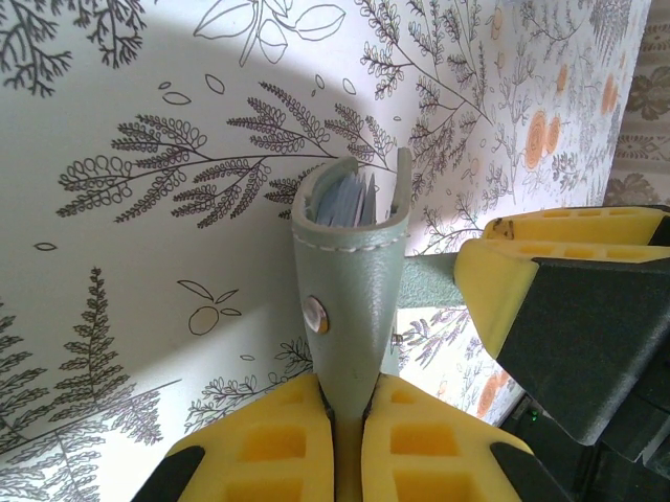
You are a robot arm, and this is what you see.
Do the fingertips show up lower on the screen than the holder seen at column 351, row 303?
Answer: yes
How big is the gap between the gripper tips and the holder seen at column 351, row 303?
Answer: ~3.1 centimetres
